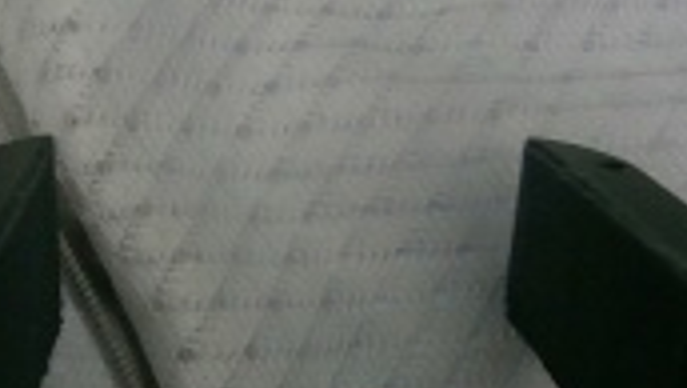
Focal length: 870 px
does point (109, 354) exceed 180 millimeters in distance from the camera
nope
Compute the depth of point (65, 2) in camera coordinates. Answer in millimetres.
118 millimeters
What is the distance between the camera and point (433, 82) (millimetres)?
137 millimeters
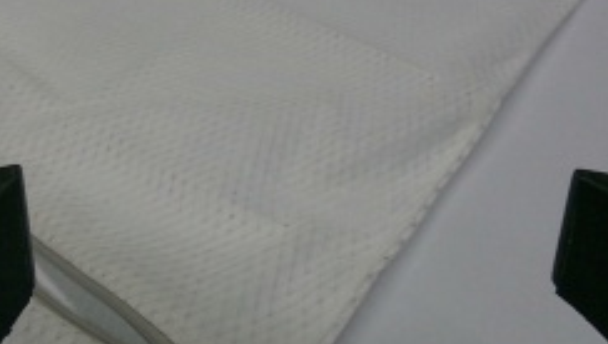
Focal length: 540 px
does point (517, 310) exceed 100 millimeters in distance from the camera
yep
Compute the depth of point (424, 330) in camera coordinates. Answer in millimetres.
216 millimeters
What is the distance between the camera and point (73, 342) (millimetres)?
193 millimeters
